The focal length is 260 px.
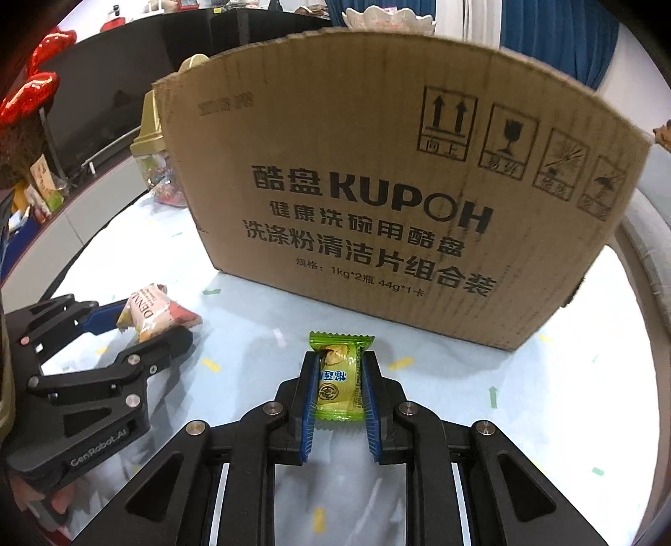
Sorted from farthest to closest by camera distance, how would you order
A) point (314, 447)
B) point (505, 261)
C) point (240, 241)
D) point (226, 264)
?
point (226, 264) > point (240, 241) > point (314, 447) > point (505, 261)

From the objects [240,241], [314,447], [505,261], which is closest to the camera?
[505,261]

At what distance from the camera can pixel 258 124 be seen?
8.5 centimetres

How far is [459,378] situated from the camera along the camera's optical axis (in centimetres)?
13.4

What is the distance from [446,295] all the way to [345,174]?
3.00 inches

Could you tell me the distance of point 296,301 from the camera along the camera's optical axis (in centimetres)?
17.3

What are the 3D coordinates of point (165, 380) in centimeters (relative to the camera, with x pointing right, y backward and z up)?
(-11.4, -13.3, -6.0)

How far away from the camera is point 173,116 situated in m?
0.089

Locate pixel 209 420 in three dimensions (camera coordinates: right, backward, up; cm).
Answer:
(-7.4, -12.0, -7.5)

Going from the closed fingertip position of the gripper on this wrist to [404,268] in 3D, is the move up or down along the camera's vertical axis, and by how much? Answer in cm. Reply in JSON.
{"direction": "up", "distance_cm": 4.6}

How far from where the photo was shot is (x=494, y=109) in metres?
0.054

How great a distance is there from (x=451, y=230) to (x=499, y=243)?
0.021 m

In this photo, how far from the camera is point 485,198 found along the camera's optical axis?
0.256 feet

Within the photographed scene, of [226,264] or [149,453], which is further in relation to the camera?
[226,264]

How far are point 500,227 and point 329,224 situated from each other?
73mm

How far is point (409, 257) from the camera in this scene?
113mm

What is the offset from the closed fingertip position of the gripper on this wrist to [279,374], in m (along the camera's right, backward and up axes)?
(-0.035, -0.011, -0.012)

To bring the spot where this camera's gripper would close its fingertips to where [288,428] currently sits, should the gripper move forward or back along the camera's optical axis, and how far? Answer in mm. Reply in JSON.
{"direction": "back", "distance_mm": 57}

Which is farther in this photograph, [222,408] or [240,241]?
[240,241]

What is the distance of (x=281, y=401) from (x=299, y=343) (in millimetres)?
68

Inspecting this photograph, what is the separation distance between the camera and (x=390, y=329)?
0.158m

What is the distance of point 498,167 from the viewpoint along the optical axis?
6.7 cm

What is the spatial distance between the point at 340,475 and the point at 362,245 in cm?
11.3

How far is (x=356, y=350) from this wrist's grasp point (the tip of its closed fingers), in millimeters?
15

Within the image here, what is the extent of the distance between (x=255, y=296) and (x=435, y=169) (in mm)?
143

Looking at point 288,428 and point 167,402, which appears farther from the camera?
point 167,402

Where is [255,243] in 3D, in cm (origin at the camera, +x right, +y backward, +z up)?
(-4.9, -14.5, 2.7)
